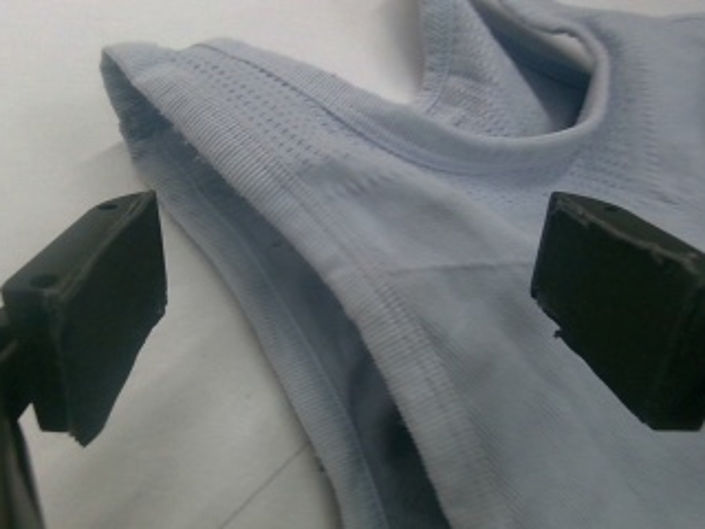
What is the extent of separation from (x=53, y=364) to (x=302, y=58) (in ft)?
0.586

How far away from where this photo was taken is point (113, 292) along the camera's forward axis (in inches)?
3.02

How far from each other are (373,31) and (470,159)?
0.102 m

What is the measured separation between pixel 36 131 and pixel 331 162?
4.69 inches

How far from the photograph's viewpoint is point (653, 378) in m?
0.077

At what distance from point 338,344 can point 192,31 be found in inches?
5.84

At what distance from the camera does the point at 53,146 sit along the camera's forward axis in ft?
0.516

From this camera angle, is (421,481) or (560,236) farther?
(421,481)

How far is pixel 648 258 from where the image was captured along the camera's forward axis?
78mm

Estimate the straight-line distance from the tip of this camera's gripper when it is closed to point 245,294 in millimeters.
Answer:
51

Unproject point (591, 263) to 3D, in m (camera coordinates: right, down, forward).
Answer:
(0.043, 0.000, 0.089)

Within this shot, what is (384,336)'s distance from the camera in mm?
99

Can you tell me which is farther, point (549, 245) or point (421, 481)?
point (421, 481)

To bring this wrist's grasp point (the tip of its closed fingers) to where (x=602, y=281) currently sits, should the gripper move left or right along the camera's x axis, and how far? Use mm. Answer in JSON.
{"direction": "right", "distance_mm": 47}

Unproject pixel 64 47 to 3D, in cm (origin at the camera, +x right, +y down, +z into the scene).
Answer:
(-11.1, -8.4, 17.6)

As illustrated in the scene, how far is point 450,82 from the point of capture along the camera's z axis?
205mm

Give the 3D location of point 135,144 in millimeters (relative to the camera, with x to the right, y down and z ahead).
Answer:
(-74, -41, 157)

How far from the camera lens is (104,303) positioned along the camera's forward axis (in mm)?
74

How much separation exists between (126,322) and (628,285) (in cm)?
8.6

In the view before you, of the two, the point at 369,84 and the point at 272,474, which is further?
the point at 369,84

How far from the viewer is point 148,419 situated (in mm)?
131

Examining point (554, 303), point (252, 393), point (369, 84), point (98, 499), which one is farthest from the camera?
point (369, 84)

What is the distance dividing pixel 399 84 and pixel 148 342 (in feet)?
0.506

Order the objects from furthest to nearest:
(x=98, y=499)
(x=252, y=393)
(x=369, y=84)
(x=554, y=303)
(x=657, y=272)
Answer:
(x=369, y=84) > (x=252, y=393) > (x=98, y=499) > (x=554, y=303) > (x=657, y=272)

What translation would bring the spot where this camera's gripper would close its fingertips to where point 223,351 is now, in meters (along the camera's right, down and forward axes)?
(-0.037, 0.031, 0.037)

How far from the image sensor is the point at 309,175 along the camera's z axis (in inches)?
4.14

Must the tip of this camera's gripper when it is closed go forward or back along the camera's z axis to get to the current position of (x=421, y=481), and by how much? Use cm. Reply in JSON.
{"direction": "forward", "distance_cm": 2.0}
